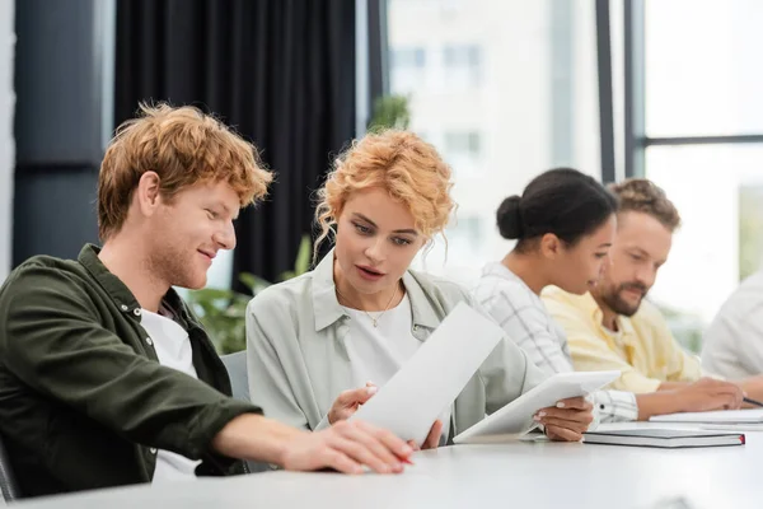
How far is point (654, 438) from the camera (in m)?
1.957
